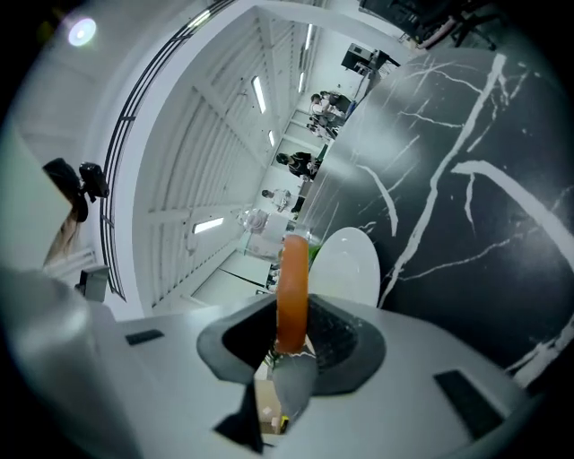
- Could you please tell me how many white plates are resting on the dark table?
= One
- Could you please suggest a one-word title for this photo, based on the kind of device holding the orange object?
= Gripper
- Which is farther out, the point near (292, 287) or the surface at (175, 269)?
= surface at (175, 269)
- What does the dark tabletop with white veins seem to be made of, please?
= It seems to be made of black marble or a marble-look material.
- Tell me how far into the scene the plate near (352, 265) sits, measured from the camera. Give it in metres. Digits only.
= 0.141
